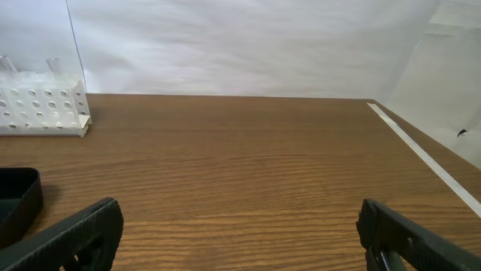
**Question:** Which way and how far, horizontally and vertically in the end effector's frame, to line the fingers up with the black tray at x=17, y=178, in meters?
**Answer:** 0.262 meters to the left, 0.103 meters down

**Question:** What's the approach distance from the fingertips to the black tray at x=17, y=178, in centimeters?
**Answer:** 15.1 centimeters

